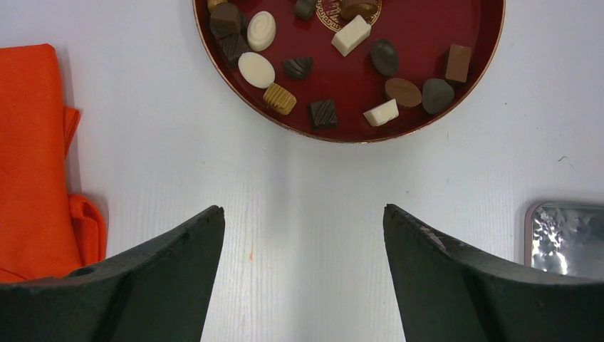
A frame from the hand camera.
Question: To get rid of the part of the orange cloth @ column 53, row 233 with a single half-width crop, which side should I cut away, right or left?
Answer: Left

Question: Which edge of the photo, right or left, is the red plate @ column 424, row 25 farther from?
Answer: Left

